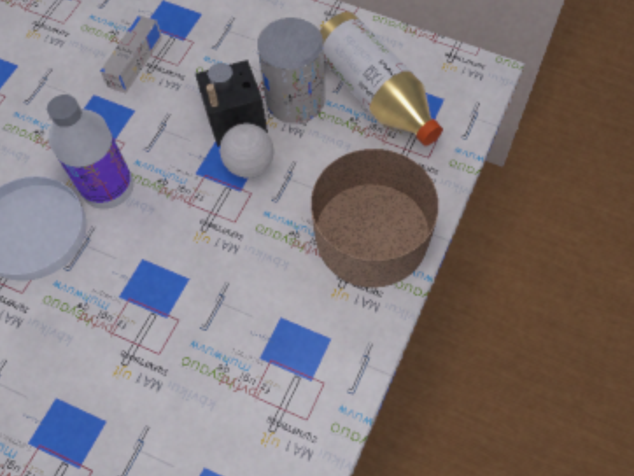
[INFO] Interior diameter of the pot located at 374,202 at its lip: 13.2 centimeters
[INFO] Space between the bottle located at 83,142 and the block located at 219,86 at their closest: 10.5 centimeters
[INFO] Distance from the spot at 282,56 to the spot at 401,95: 14.2 centimeters
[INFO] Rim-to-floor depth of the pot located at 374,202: 7.1 centimeters
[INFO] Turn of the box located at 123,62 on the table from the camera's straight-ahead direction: 27 deg
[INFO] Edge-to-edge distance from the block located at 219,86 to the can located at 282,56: 0.9 centimeters
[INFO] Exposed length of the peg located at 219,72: 2.1 centimeters
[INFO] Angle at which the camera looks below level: 63 deg
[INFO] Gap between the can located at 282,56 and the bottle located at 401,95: 1.4 centimeters
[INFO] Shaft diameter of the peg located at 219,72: 2.7 centimeters
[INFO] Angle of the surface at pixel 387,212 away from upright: 90 deg
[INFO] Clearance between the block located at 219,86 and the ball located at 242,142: 0.7 centimeters
